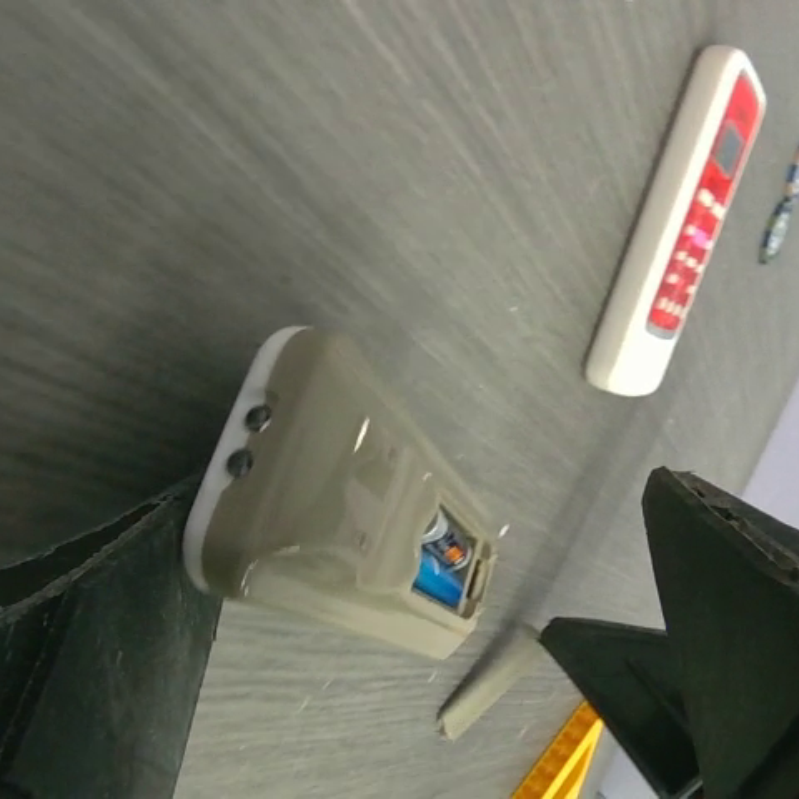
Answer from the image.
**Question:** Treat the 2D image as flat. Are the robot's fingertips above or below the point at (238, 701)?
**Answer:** above

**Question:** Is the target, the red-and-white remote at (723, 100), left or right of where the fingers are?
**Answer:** right

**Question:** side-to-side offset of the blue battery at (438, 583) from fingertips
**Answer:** left by 0.3 cm

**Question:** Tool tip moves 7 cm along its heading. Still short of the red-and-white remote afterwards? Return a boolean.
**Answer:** true

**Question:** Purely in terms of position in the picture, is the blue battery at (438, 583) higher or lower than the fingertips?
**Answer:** lower

